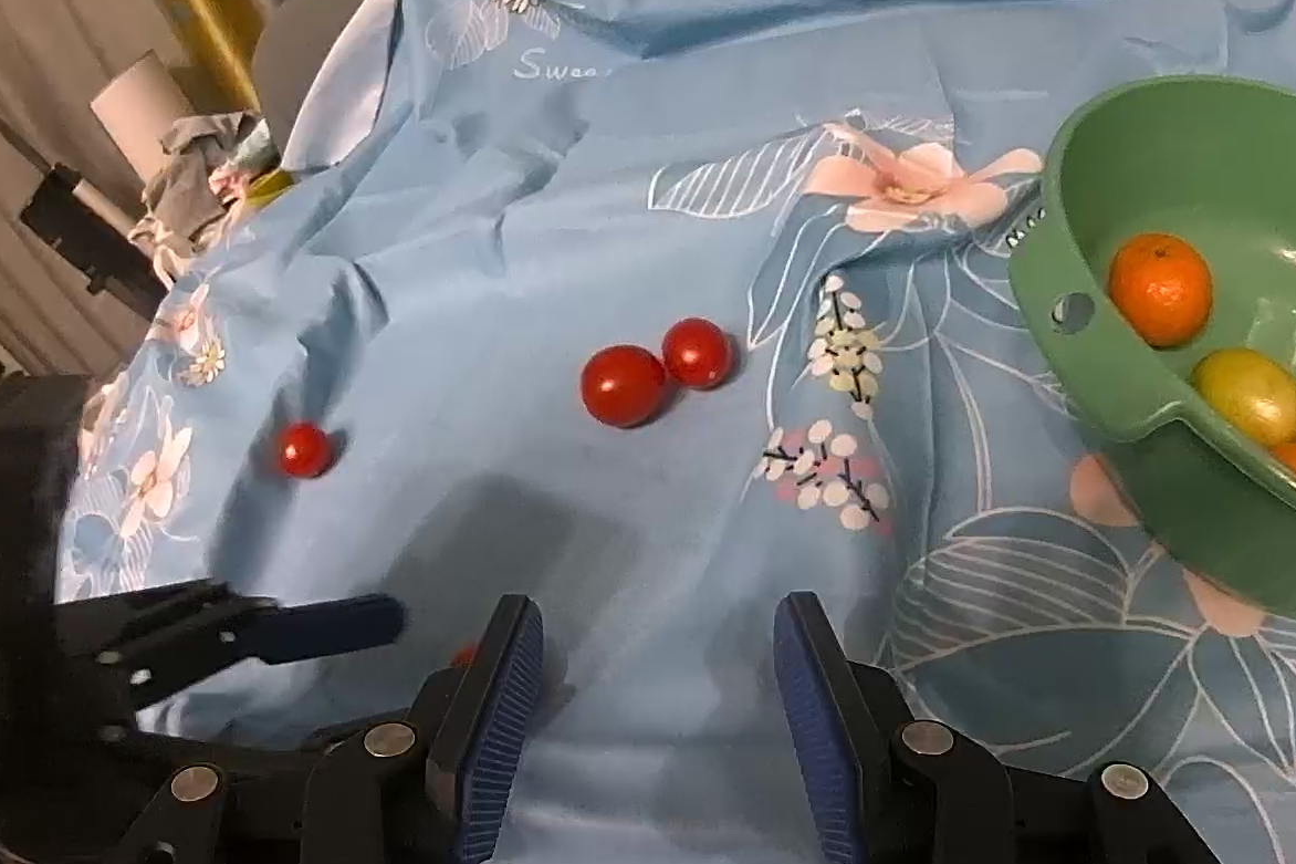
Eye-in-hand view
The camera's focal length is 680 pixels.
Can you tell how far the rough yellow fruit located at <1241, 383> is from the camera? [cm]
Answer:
About 15.1 cm
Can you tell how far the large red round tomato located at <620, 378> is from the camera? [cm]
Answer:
About 24.6 cm
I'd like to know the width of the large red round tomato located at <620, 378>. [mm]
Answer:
About 31 mm
